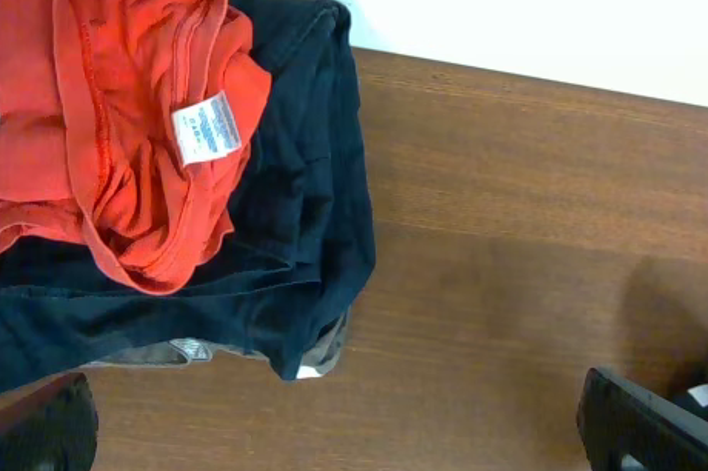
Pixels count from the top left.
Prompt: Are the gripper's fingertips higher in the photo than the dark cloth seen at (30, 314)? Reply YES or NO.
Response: NO

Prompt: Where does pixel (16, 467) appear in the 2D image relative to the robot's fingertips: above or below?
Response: below

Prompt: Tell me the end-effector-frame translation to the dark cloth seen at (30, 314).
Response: left: 19.0 centimetres / down: 11.2 centimetres / forward: 17.5 centimetres

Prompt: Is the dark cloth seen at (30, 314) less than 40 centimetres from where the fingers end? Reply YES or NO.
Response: YES

